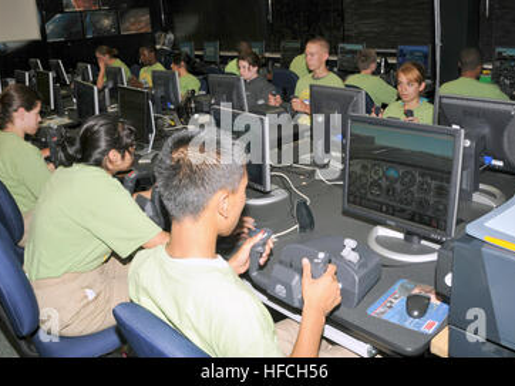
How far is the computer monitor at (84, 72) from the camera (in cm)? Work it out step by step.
Endpoints: (84, 62), (84, 81)
Physical size ~ 25.7 cm
Size in pixels = 81 - 62 = 19 px
Focal length ~ 480 px
Distance from the camera = focal length * physical size / size in pixels = 480 * 25.7 / 19 = 649.3 cm
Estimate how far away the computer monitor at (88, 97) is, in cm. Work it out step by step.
Endpoints: (83, 81), (85, 120)
Physical size ~ 33.2 cm
Size in pixels = sqrt((85 - 83)**2 + (120 - 81)**2) = 39 px
Distance from the camera = focal length * physical size / size in pixels = 480 * 33.2 / 39 = 408.6 cm
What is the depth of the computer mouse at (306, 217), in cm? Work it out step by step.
Endpoints: (300, 199), (308, 231)
Physical size ~ 14.4 cm
Size in pixels = sqrt((308 - 300)**2 + (231 - 199)**2) = 33 px
Distance from the camera = focal length * physical size / size in pixels = 480 * 14.4 / 33 = 209.5 cm
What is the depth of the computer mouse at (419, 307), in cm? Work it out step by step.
Endpoints: (405, 302), (430, 302)
Physical size ~ 7.7 cm
Size in pixels = 430 - 405 = 25 px
Distance from the camera = focal length * physical size / size in pixels = 480 * 7.7 / 25 = 147.8 cm
